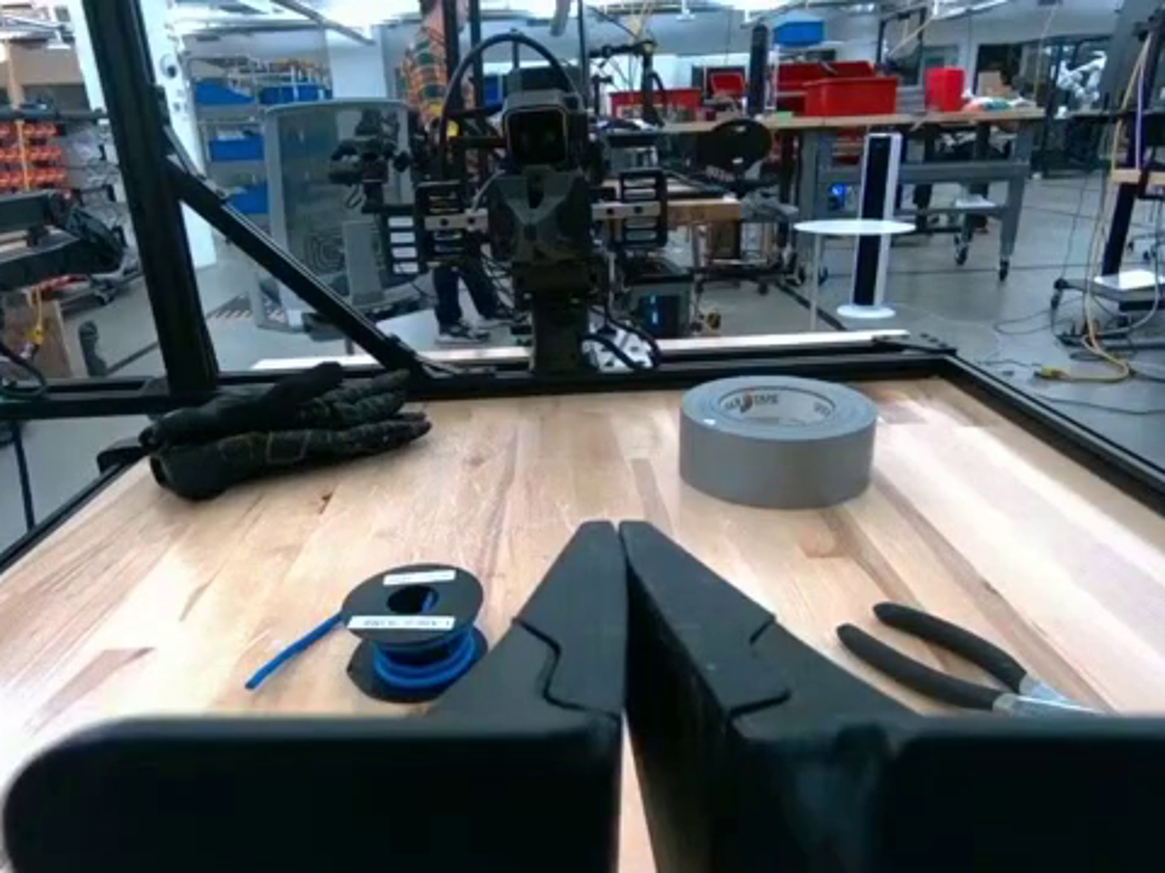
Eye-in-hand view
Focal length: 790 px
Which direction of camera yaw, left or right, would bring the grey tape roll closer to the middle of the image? Right
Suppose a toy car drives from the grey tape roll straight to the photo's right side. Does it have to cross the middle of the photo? No
